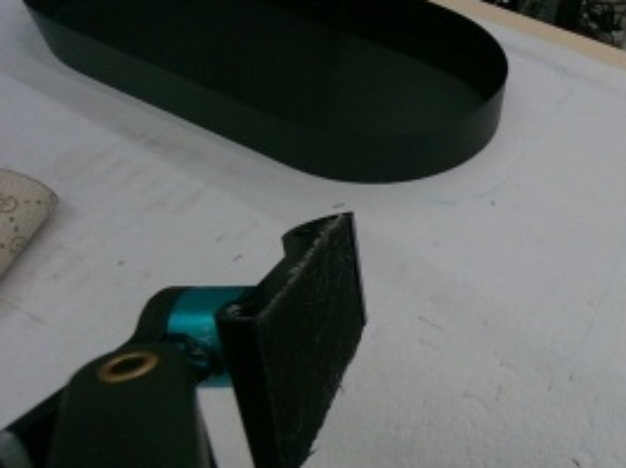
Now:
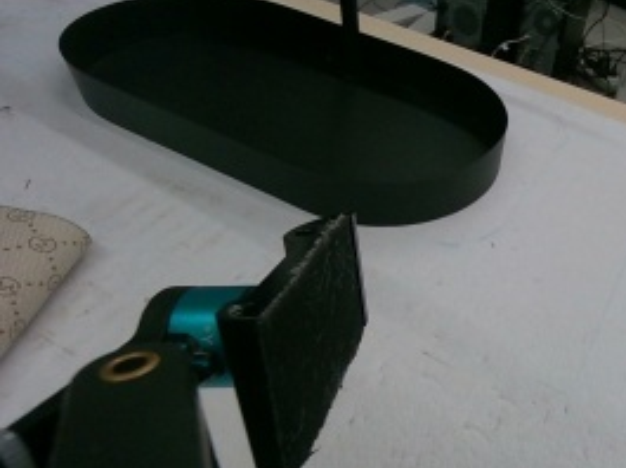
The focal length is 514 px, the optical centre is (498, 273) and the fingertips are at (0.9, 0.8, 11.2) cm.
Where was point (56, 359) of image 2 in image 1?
[23, 326]
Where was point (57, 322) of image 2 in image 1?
[24, 287]
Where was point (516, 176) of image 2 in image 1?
[516, 129]
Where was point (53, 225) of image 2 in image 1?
[13, 183]
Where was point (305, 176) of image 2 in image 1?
[293, 131]
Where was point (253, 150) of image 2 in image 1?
[233, 100]
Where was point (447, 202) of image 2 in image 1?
[443, 157]
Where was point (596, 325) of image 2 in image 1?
[603, 287]
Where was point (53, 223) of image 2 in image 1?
[13, 180]
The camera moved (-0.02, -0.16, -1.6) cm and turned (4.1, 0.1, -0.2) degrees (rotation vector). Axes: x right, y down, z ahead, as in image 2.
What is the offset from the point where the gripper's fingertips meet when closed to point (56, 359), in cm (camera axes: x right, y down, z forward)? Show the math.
Same point in image 1: (23, 326)
Lens distortion: small
Without the rotation = (23, 326) rotated by (-4.1, -0.1, 0.2) degrees = (16, 362)
Parallax in x = 16 - 56 = -40 px
Pixels from centre = 16 - 498 = -482 px
Depth = (focal length · move right - pixels from centre · move ahead) / parallax = (514 · (-0.02) - (-482) · (-1.6)) / (-40) = (-10.28 - 771.2) / (-40) = -781.48 / (-40) = 19.5 cm
Right of the camera ≈ -17.0 cm
Down from the camera ≈ 3.3 cm
From the fingertips = (right, down, depth) - fingertips = (-17.0, 3.3, 19.5) - (0.9, 0.8, 11.2) = (-17.9, 2.5, 8.3) cm
Between the fingers? no
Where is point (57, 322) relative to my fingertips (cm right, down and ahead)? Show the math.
Same point in image 1: (24, 287)
Lens distortion: small
Without the rotation = (24, 287) rotated by (-4.1, -0.1, 0.2) degrees = (20, 322)
Parallax in x = 20 - 57 = -37 px
Pixels from centre = 20 - 498 = -478 px
Depth = (focal length · move right - pixels from centre · move ahead) / parallax = (514 · (-0.02) - (-478) · (-1.6)) / (-37) = (-10.28 - 764.8) / (-37) = -775.08 / (-37) = 20.9 cm
Right of the camera ≈ -18.1 cm
Down from the camera ≈ 2.0 cm
From the fingertips = (right, down, depth) - fingertips = (-18.1, 2.0, 20.9) - (0.9, 0.8, 11.2) = (-19.0, 1.2, 9.7) cm
Between the fingers? no
